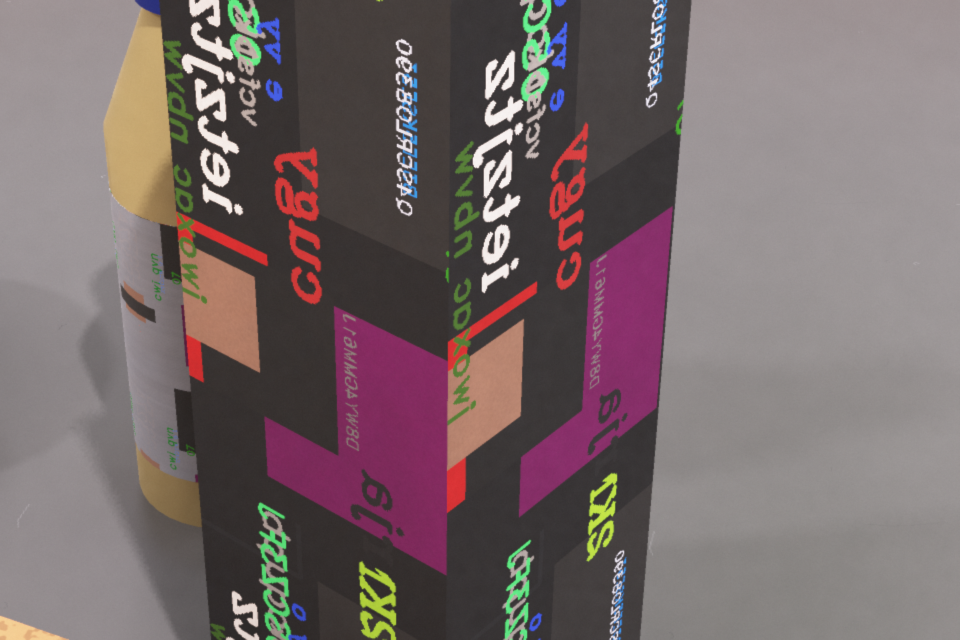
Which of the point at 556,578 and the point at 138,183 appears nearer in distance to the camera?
the point at 556,578

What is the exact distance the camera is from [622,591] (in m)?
0.450

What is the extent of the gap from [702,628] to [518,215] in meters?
0.176

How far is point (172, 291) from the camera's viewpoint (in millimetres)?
486

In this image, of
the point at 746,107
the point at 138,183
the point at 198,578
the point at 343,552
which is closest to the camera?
the point at 343,552

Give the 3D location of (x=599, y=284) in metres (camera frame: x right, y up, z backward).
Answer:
(0.023, 0.007, -0.389)

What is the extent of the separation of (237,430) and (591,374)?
0.072 meters

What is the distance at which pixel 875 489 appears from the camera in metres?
0.544

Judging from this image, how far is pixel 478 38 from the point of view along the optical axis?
32.7cm

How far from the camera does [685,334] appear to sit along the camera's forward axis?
0.603 meters

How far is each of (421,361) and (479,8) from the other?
6.9cm

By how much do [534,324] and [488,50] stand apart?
6.4 cm

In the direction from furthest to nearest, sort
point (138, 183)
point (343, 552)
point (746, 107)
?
point (746, 107), point (138, 183), point (343, 552)

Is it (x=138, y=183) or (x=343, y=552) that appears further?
(x=138, y=183)

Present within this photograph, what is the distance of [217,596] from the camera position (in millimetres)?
441

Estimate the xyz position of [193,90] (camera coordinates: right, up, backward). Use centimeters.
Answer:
(-5.2, 4.2, -36.9)

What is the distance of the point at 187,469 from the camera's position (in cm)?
51.6

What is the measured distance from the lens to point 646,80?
1.229 ft

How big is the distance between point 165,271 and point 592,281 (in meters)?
0.137

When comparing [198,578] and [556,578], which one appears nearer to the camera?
[556,578]

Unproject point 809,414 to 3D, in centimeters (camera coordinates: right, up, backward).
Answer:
(9.3, -2.7, -57.1)

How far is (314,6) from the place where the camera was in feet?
1.108

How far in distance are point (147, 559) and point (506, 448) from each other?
0.163 metres
